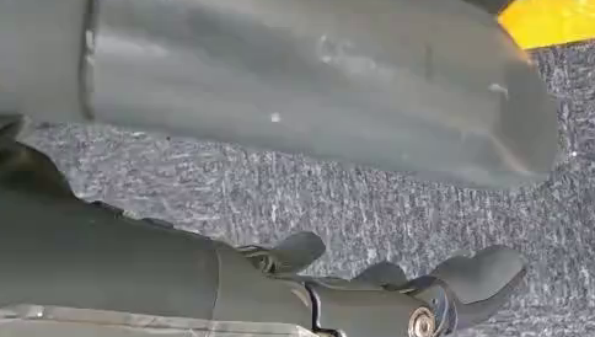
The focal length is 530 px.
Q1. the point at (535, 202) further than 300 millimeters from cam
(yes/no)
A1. yes

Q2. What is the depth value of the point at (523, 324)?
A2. The depth of the point at (523, 324) is 615 millimeters.

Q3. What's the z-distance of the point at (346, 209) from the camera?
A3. The estimated depth of the point at (346, 209) from the camera is 717 millimeters.

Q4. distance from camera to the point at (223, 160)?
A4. Relative to the camera, the point at (223, 160) sits at a depth of 804 millimeters.

